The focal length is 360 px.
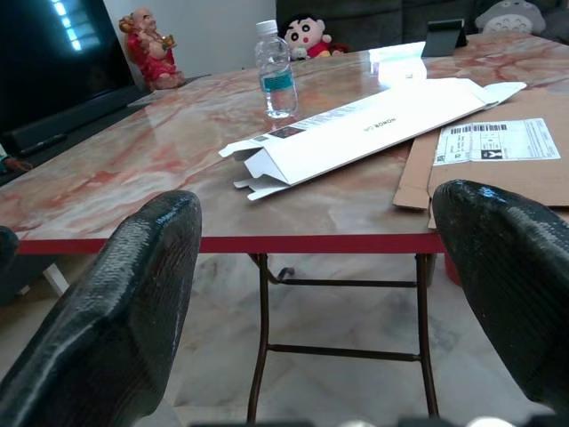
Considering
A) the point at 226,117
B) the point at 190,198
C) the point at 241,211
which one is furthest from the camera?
the point at 226,117

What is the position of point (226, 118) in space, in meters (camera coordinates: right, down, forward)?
(-0.095, -0.153, 0.624)

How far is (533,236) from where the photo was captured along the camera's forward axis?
6.4 cm

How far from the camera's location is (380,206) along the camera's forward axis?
293 mm

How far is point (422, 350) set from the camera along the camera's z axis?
762 millimetres

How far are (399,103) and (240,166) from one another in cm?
20.0

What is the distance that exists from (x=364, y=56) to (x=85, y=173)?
71.8 centimetres

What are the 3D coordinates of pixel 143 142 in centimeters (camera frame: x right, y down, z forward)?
(-23.0, -10.8, 60.3)

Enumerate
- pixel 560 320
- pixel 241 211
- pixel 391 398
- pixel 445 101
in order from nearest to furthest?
pixel 560 320
pixel 241 211
pixel 445 101
pixel 391 398

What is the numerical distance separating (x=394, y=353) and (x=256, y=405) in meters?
0.346

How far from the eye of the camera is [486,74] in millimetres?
577

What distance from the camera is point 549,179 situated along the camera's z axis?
0.868 feet

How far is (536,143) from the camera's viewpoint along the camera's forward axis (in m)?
0.314

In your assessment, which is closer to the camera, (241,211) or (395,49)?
(241,211)

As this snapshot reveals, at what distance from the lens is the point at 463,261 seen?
0.288 ft

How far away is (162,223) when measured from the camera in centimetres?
7.1

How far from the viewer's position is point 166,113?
0.766 meters

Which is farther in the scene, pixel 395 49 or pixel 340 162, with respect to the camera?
pixel 395 49

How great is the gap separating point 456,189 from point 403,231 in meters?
0.175

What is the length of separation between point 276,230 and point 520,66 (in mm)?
547

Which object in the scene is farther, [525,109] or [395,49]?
[395,49]

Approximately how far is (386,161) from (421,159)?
37 mm

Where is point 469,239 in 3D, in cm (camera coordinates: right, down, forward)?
(4.4, 0.8, 8.4)
